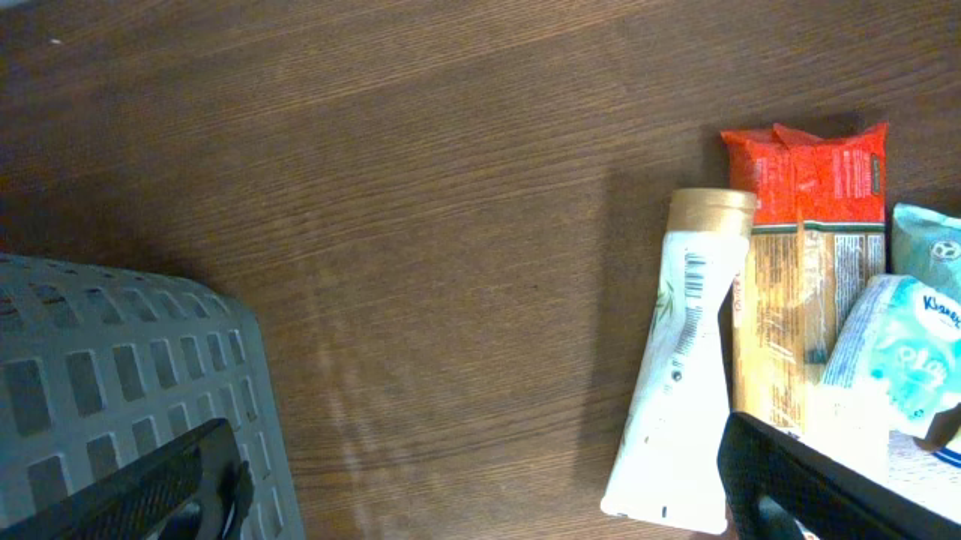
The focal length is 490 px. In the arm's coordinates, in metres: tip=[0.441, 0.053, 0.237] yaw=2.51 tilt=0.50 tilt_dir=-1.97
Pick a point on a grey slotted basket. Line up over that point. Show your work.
Grey slotted basket: at (131, 350)
Going straight down, the gripper lands at: (526, 329)
Offset right in the picture ≈ -0.174 m
Offset up in the picture ≈ 0.000 m
Picture right, in the arm's axes = (cos(yaw), sin(yaw)) = (cos(2.51), sin(2.51)) = (-0.807, 0.590)
Picture up, in the arm's axes = (-sin(yaw), cos(yaw)) = (-0.590, -0.807)
Move = offset right × picture right + offset up × picture up = -0.174 × (-0.807, 0.590) + 0.000 × (-0.590, -0.807) = (0.140, -0.103) m
Goal = tip + move = (0.441, 0.053) + (0.140, -0.103) = (0.581, -0.050) m
Distance to move = √(0.140² + (-0.103)²) = 0.174 m
Lined up before the move (within 0.02 m)? 0.174 ≥ 0.02, so no
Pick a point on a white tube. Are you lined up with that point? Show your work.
White tube: at (665, 489)
Going straight down, the gripper lands at: (526, 329)
Offset right in the picture ≈ 0.089 m
Offset up in the picture ≈ -0.098 m
Picture right, in the arm's axes = (cos(yaw), sin(yaw)) = (cos(2.51), sin(2.51)) = (-0.807, 0.590)
Picture up, in the arm's axes = (-sin(yaw), cos(yaw)) = (-0.590, -0.807)
Move = offset right × picture right + offset up × picture up = 0.089 × (-0.807, 0.590) + (-0.098) × (-0.590, -0.807) = (-0.014, 0.132) m
Goal = tip + move = (0.441, 0.053) + (-0.014, 0.132) = (0.427, 0.185) m
Distance to move = √((-0.014)² + 0.132²) = 0.133 m
Lined up (within 0.02 m)? 0.133 ≥ 0.02, so no
